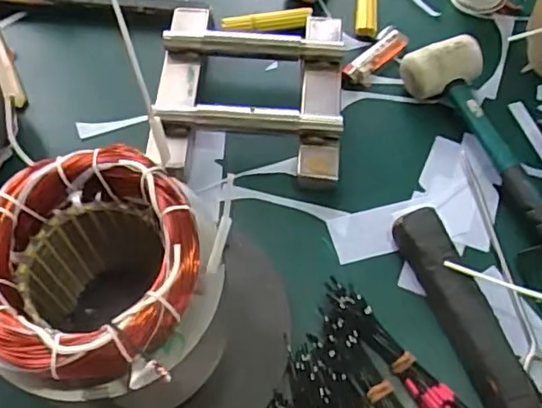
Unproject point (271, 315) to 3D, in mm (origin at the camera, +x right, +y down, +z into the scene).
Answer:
(0, 91, 470)

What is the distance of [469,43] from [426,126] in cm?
9.0

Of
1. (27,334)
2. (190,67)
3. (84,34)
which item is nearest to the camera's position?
(27,334)

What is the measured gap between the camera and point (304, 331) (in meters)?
0.468

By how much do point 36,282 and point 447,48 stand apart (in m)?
0.429

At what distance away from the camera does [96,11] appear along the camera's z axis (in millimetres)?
616

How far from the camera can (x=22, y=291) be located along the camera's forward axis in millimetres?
341

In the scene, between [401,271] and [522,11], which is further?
[522,11]

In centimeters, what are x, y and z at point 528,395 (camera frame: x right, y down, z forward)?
(19.0, 14.1, 42.5)

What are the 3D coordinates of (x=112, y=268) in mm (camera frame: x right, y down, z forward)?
(-123, 50, 448)

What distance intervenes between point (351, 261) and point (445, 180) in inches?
4.98

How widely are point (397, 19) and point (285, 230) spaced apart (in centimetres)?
30.1

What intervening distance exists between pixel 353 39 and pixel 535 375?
0.374 meters

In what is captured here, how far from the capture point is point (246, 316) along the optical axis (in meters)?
0.468

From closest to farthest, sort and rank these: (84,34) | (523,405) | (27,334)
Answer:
(27,334), (523,405), (84,34)

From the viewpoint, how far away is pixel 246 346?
458mm

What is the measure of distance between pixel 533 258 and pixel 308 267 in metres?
0.193

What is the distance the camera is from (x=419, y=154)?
1.824 ft

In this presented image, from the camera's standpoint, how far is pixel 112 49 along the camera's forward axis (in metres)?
0.662

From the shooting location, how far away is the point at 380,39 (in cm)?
62.0

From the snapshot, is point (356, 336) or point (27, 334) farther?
point (356, 336)

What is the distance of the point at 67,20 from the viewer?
0.622 meters
